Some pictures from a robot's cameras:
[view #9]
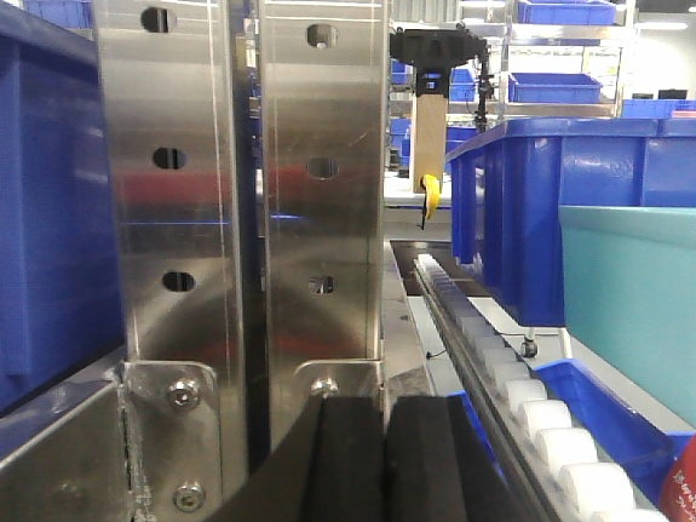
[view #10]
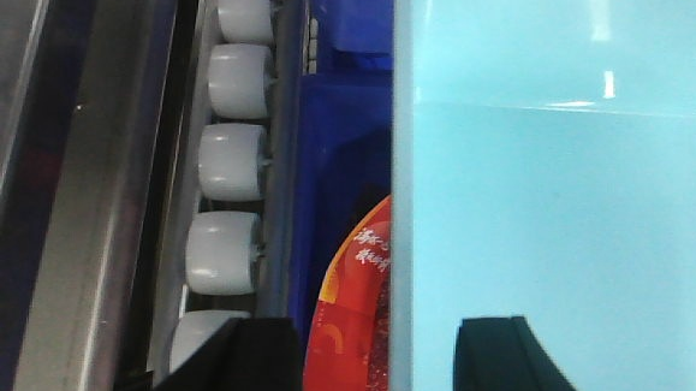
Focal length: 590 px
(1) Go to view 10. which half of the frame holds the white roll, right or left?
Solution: left
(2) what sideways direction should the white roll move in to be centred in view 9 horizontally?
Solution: left
